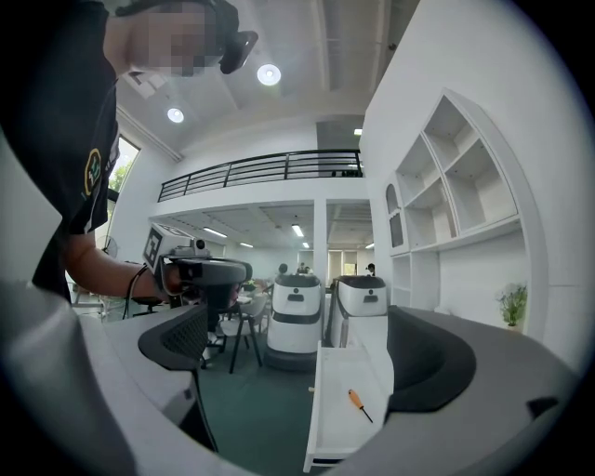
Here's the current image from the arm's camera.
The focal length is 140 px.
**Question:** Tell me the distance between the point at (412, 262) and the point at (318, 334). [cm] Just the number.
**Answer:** 117.2

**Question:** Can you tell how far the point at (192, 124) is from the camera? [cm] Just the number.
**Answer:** 315.1

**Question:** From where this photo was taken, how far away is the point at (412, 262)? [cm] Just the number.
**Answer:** 73.9

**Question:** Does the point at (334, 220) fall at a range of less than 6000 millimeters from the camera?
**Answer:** Yes.

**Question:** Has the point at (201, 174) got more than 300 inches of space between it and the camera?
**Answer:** No.

